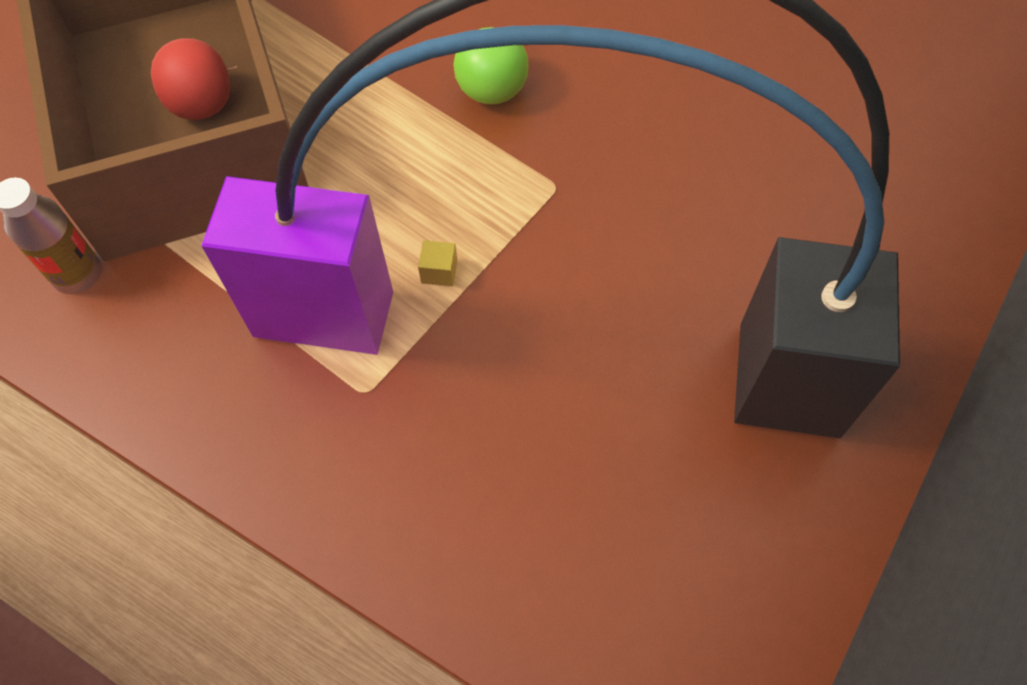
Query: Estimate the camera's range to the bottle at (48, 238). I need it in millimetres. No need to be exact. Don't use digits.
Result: eight hundred six millimetres
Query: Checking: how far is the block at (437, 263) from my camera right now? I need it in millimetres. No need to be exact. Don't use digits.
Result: eight hundred fifty-two millimetres
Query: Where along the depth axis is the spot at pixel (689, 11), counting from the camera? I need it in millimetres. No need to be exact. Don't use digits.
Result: one thousand twenty-five millimetres
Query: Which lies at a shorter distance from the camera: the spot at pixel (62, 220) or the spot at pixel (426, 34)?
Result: the spot at pixel (62, 220)
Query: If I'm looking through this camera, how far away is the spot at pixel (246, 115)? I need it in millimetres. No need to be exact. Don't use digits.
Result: nine hundred sixty-three millimetres
